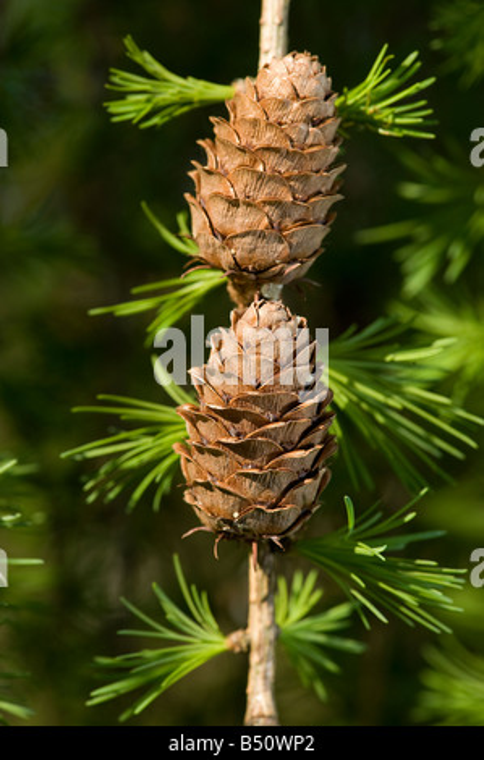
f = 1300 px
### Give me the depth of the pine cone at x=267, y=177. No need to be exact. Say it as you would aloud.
one hundred eighty millimetres

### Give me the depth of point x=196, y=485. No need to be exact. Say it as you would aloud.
one hundred eighty-one millimetres

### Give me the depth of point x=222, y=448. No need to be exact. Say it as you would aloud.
one hundred seventy-seven millimetres

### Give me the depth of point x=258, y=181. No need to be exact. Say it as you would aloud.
one hundred eighty millimetres

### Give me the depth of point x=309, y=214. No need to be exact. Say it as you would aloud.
one hundred eighty-three millimetres

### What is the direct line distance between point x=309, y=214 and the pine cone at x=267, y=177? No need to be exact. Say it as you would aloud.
eight millimetres

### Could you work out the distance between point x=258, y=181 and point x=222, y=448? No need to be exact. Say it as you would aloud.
thirty-seven millimetres

